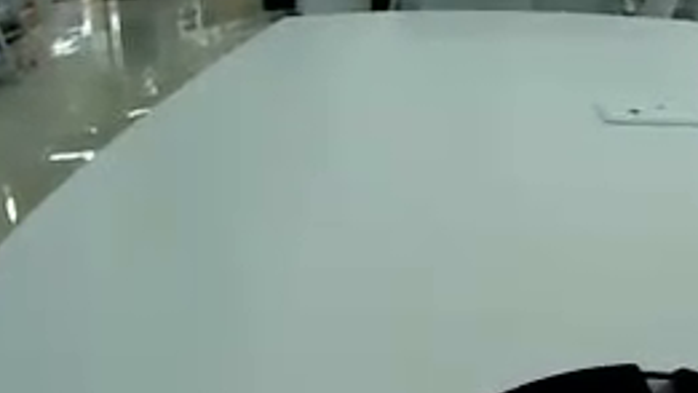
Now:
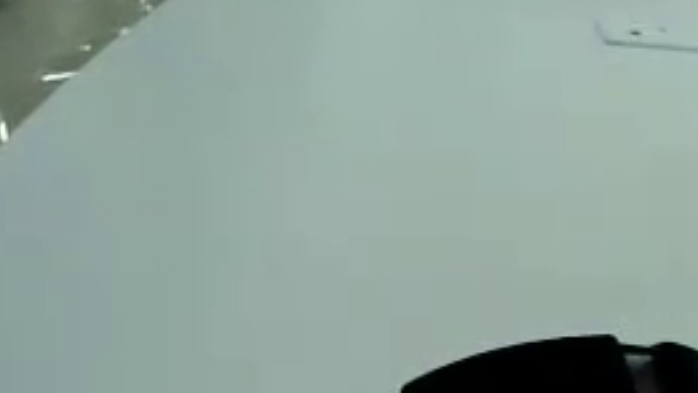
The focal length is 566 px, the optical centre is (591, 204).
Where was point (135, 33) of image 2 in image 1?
[151, 115]
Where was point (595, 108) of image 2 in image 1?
[602, 183]
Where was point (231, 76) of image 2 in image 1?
[249, 159]
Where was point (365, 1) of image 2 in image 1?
[374, 87]
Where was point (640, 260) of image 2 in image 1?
[654, 323]
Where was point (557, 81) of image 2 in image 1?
[565, 159]
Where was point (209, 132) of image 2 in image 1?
[232, 212]
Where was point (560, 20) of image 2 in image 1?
[564, 100]
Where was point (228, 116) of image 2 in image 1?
[249, 197]
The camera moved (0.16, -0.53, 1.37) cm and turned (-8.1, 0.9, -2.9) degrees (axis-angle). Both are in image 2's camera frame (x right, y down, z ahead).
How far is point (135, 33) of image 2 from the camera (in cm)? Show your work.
In image 1: (151, 115)
Lens distortion: too large to triangulate
Depth by eye ≈ 40.1 cm
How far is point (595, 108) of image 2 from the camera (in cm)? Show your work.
In image 1: (602, 183)
Lens distortion: small
Without the rotation = (602, 183) rotated by (8.1, -0.9, 2.9) degrees = (596, 102)
Shift in y = 102 − 108 = -6 px, too small to triangulate
Depth by eye ≈ 36.2 cm
